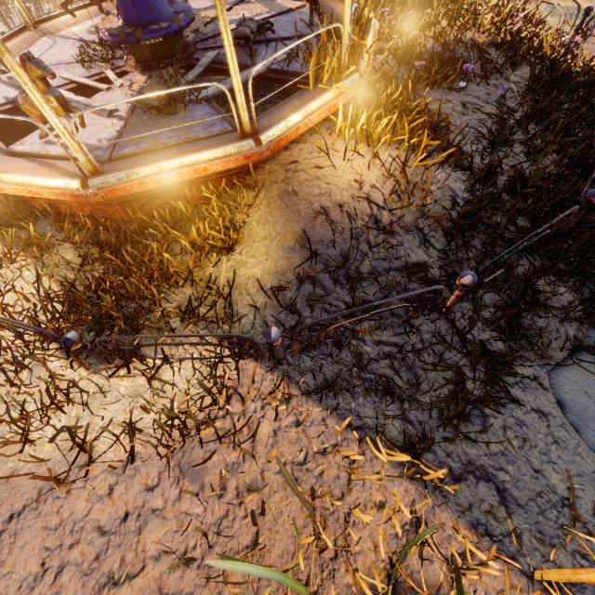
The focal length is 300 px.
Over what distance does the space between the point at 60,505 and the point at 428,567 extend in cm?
309

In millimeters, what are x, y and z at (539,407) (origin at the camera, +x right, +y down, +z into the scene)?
(2784, 1266, 3420)

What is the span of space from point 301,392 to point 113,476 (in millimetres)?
1840

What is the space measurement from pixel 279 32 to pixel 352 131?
3367mm

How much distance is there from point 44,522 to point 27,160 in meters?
4.15

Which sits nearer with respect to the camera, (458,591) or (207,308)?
(458,591)

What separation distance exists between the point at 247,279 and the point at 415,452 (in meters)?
2.64

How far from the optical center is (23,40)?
632cm

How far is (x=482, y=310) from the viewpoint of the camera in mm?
3646

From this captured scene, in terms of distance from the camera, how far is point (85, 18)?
6941 millimetres

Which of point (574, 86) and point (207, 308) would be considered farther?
point (574, 86)

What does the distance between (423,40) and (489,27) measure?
1.29 meters

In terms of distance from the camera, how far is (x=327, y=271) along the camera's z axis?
3.61 meters

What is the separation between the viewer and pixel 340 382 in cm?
314

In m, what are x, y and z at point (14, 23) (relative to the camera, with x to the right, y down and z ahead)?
(-9.42, -9.11, 9.90)

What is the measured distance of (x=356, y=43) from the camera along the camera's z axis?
4.73 m

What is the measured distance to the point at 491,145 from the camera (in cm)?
470

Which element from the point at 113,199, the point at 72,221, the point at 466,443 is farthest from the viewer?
the point at 72,221

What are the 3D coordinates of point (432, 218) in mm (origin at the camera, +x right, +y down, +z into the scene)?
(1633, -960, 3592)

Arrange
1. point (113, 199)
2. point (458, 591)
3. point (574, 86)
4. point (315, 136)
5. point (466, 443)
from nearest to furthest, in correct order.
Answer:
point (458, 591) < point (466, 443) < point (113, 199) < point (315, 136) < point (574, 86)

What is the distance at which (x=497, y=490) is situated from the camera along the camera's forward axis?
2768 mm

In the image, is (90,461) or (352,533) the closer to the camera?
(352,533)

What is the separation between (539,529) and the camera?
257 centimetres
